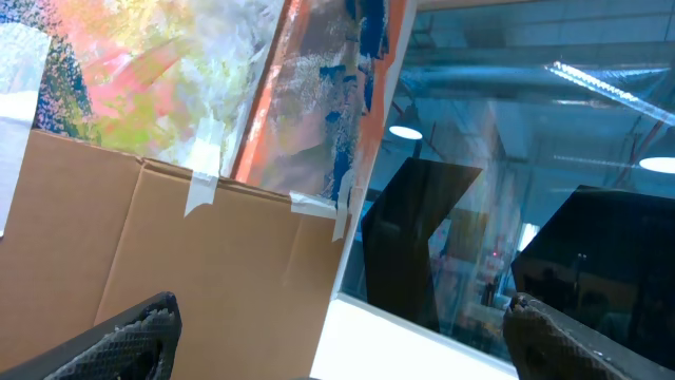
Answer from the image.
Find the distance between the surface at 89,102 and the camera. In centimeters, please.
41.9 centimeters
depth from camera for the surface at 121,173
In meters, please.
0.456 meters
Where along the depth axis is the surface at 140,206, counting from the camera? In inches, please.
19.1 inches
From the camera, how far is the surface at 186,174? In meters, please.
0.533 meters
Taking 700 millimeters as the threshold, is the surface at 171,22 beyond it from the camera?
no
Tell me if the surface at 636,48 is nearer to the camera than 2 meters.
yes
